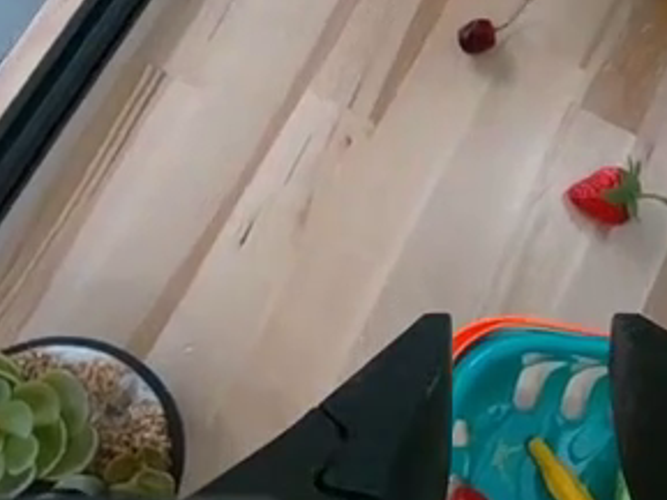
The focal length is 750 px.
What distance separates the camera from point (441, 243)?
0.41 meters

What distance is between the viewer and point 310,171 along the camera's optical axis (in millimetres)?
411

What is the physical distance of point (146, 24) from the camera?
1.388ft

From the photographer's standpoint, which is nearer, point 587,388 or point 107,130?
point 587,388

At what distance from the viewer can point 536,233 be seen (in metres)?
0.41

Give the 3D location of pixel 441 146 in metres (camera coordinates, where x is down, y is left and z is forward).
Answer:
(-0.058, -0.061, 0.413)

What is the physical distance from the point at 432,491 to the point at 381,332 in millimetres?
314

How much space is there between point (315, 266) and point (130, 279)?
0.09 m

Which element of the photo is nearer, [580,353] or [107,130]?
[580,353]

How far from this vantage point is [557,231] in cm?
40.5

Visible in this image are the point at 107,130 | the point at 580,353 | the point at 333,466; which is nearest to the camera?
the point at 333,466

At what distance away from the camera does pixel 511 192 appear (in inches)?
16.11

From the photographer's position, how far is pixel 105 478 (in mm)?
316

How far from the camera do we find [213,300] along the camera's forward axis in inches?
15.77

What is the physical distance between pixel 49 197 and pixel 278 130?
118mm

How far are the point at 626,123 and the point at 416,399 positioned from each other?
386mm

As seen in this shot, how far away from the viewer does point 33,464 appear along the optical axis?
313mm

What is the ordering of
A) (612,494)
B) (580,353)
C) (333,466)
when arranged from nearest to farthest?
(333,466) < (580,353) < (612,494)

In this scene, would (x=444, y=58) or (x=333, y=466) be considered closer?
(x=333, y=466)

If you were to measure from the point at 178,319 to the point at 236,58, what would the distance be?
5.62 inches

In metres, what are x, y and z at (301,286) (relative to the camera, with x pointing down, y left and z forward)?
(0.019, 0.015, 0.402)

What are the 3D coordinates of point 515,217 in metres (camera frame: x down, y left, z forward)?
(-0.018, -0.102, 0.407)

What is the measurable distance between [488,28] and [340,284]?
6.45 inches
